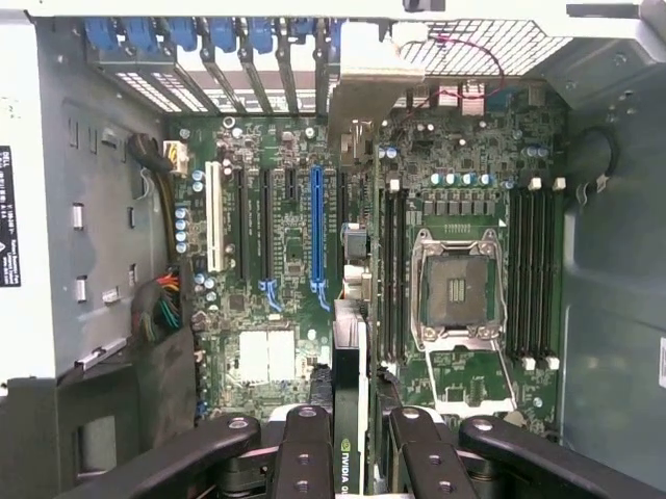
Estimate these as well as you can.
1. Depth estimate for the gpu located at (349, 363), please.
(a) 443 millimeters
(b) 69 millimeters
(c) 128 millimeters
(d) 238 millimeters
c
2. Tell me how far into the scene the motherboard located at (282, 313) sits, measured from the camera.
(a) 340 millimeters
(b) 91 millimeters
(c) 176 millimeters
a
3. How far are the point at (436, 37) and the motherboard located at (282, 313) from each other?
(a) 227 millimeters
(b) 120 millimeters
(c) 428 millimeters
a
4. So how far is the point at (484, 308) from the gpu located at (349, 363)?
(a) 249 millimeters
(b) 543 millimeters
a
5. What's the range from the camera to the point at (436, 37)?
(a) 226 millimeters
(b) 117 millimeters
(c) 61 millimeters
a
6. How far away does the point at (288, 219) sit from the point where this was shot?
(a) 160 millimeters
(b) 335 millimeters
b
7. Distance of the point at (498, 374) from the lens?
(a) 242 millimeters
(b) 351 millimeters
b
